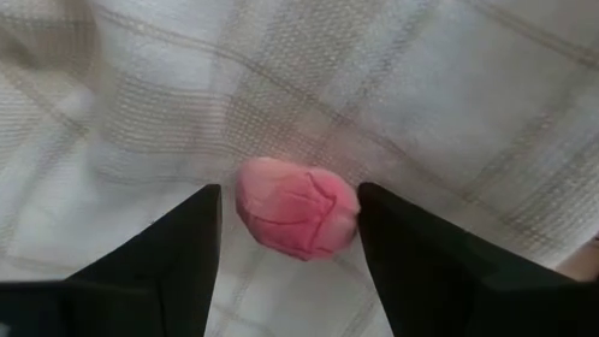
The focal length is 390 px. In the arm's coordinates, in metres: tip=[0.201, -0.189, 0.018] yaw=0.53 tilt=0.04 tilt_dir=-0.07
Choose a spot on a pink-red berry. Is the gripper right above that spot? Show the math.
Pink-red berry: pixel (296, 212)
Where the gripper would land: (295, 199)
Error right in the picture ≈ -0.001 m
Error up in the picture ≈ 0.005 m (measured in the arm's xy plane; from this camera angle, the point appears below the landing spot)
Picture right, in the arm's axes = (cos(yaw), sin(yaw)) = (cos(0.53), sin(0.53)) = (0.863, 0.506)
Picture up, in the arm's axes = (-sin(yaw), cos(yaw)) = (-0.506, 0.863)
Move = error right * picture right + error up * picture up = -0.001 * (0.863, 0.506) + 0.005 * (-0.506, 0.863) = (-0.003, 0.004) m
New position = tip + move = (0.201, -0.189) + (-0.003, 0.004) = (0.198, -0.185) m
Length of the move = sqrt((-0.003)^2 + 0.004^2) = 0.005 m
Lined up (within 0.02 m)? 0.005 < 0.02, so yes
